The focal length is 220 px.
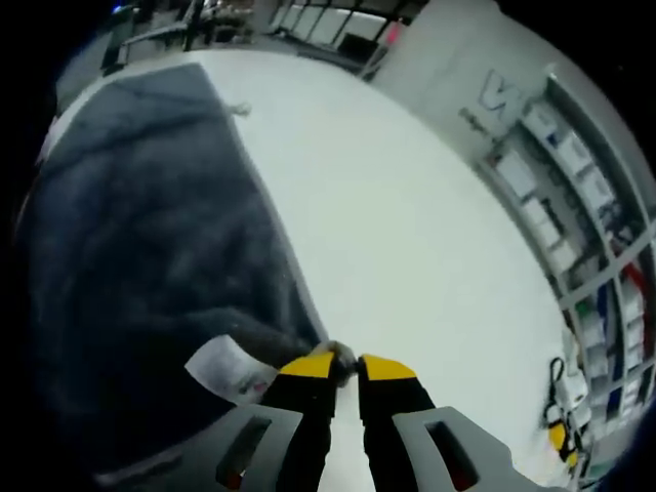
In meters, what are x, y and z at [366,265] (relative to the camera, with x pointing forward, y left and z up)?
(0.198, -0.022, -0.009)

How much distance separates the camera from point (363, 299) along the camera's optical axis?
17.8 cm

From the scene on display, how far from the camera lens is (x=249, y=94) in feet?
0.97

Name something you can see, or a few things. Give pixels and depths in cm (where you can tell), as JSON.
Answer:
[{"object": "worktop", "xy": [410, 237], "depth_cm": 25.1}, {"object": "towel", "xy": [142, 237]}]

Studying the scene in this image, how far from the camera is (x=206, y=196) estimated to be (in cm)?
15.7

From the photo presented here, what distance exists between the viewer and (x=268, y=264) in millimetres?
156

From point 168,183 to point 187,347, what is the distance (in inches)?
5.64

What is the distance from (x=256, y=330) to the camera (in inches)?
4.86

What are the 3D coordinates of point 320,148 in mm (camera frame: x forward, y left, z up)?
(275, 30, 150)

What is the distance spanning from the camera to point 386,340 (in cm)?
16.6

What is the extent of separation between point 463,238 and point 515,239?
0.38m

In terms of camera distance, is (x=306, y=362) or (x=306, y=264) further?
(x=306, y=264)

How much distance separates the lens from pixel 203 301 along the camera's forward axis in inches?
4.71

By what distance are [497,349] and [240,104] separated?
541 mm

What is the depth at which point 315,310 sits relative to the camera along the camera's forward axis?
155mm

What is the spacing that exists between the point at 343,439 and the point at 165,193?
239 mm

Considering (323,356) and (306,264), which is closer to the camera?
(323,356)

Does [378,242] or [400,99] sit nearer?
[378,242]
